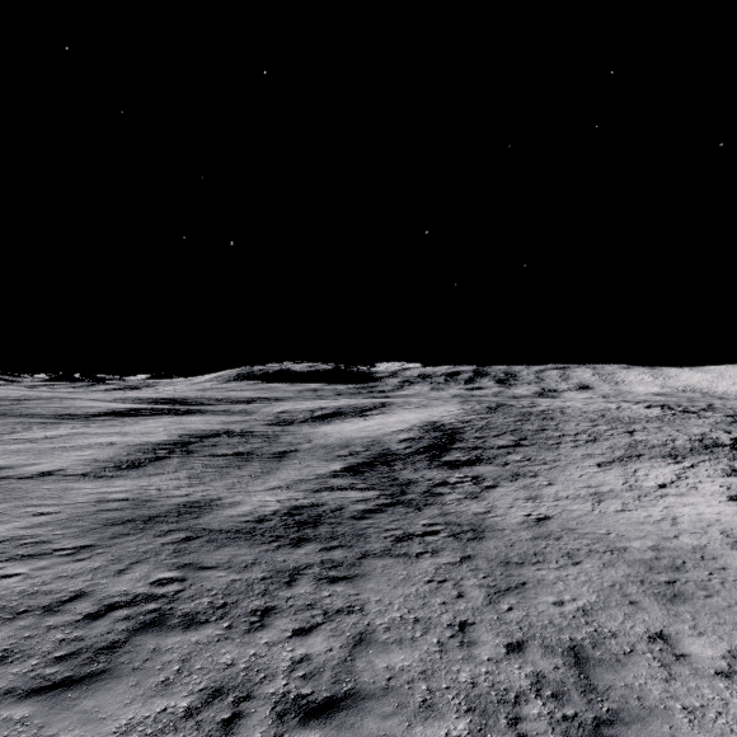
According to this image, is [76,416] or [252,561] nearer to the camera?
[252,561]

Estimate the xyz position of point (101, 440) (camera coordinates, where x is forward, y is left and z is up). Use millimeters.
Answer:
(27614, 18366, -5052)

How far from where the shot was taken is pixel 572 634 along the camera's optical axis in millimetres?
8317

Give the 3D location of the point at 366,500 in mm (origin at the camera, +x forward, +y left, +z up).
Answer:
(17617, 83, -5830)

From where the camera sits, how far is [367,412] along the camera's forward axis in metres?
49.5

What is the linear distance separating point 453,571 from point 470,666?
3844 mm

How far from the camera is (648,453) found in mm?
26690

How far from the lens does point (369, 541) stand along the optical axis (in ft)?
41.9

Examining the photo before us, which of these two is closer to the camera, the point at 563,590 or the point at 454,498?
the point at 563,590

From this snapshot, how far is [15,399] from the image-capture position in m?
51.4

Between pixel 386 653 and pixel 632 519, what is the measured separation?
43.1 feet

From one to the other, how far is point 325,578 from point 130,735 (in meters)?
5.22

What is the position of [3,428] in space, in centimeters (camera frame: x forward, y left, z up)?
(3216, 2925, -498)

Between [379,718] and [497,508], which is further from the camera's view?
[497,508]

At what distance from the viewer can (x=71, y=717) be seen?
18.1 feet

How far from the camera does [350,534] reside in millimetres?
13321

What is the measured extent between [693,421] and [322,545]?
129ft

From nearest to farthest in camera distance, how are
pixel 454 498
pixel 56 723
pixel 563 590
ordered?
pixel 56 723, pixel 563 590, pixel 454 498

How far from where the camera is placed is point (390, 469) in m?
23.3

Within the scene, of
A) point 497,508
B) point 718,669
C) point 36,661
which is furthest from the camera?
point 497,508

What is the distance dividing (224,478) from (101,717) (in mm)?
14606

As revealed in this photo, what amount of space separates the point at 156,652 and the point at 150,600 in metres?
1.86

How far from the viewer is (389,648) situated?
7.48 meters
